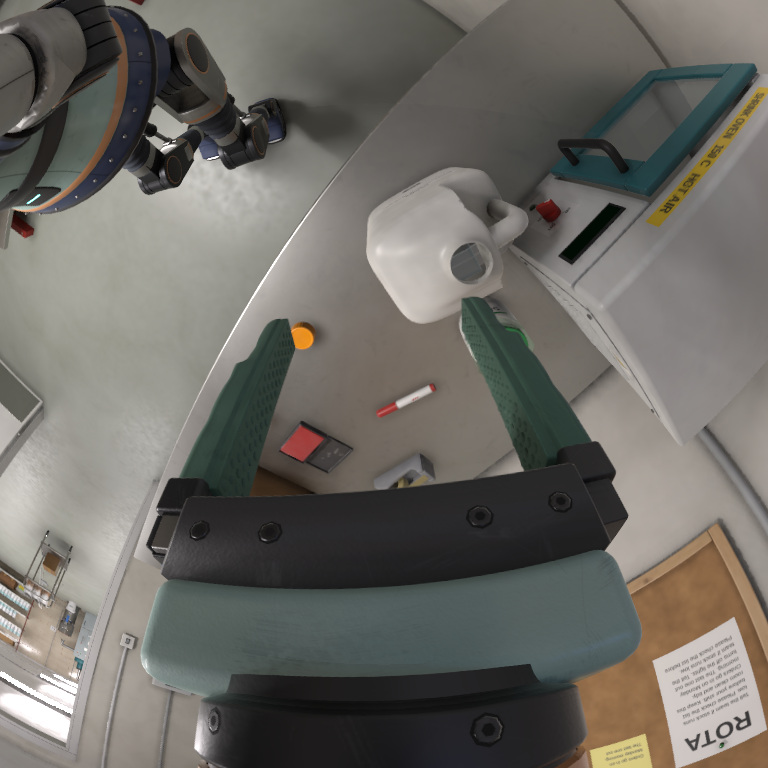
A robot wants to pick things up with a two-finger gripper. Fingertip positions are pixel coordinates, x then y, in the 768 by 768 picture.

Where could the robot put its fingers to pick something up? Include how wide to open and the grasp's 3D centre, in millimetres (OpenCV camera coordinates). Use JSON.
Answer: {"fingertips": [[389, 394], [420, 403]], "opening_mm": 69, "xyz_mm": [44, 31, 743]}

